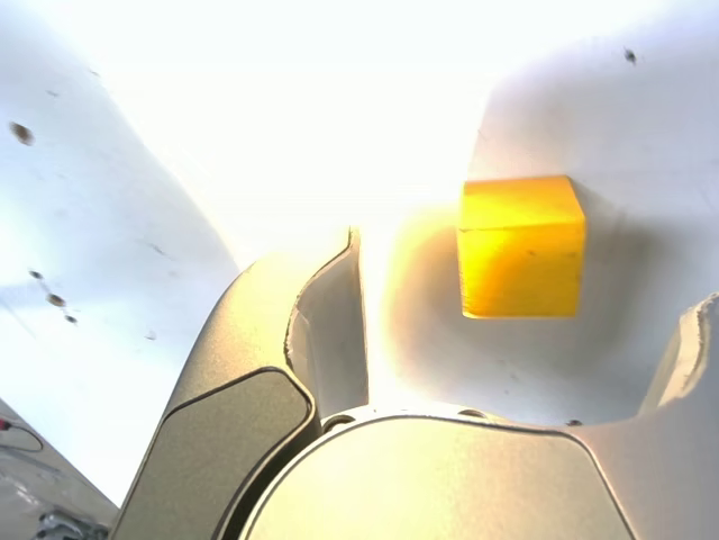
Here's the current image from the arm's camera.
**Question:** Measure the width of the yellow cube from the image.
[A] 84 millimetres
[B] 39 millimetres
**Answer:** [B]

**Question:** In this picture, how far from the camera is the yellow cube?
[A] 141 millimetres
[B] 289 millimetres
**Answer:** [A]

